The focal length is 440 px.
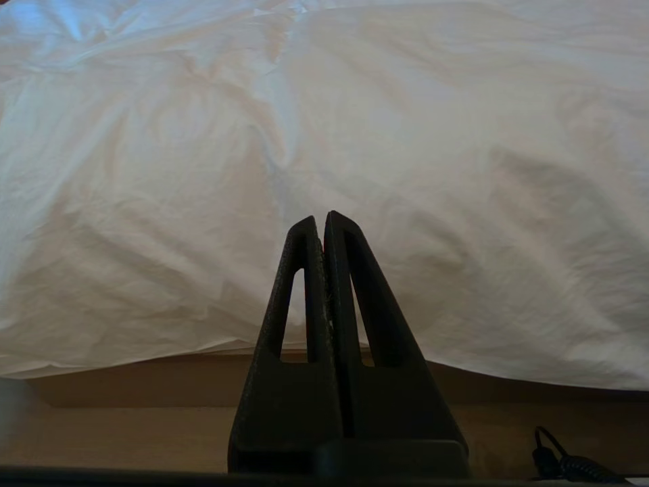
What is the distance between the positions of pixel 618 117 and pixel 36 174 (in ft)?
1.770

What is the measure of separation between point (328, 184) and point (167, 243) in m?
0.159

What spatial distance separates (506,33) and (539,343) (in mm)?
360

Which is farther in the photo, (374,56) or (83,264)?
(374,56)

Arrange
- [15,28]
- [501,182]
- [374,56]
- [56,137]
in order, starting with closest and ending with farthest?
1. [501,182]
2. [56,137]
3. [374,56]
4. [15,28]

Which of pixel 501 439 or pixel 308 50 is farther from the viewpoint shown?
pixel 501 439

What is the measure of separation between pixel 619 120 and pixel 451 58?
0.557 ft

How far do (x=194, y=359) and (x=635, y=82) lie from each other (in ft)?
2.184

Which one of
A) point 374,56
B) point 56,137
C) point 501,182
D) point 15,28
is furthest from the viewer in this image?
point 15,28

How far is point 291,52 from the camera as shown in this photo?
517 mm

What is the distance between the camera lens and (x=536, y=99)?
0.419 metres

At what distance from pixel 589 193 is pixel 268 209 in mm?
275

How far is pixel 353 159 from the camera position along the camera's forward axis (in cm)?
39.9

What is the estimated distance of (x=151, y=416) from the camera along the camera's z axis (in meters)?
0.822

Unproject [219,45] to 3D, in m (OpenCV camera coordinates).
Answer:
(-0.132, -0.248, 0.549)

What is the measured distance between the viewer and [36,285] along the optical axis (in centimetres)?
42.1

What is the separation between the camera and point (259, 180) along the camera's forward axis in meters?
0.409

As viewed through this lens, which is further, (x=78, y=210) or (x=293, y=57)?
(x=293, y=57)

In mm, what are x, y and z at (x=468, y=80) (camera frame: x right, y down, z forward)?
(138, -158, 446)

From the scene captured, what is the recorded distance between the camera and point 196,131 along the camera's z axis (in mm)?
419

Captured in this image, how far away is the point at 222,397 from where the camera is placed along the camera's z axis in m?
0.810

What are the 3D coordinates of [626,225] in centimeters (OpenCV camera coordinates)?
(25.1, -1.5, 39.6)

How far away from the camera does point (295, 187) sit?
0.401 metres
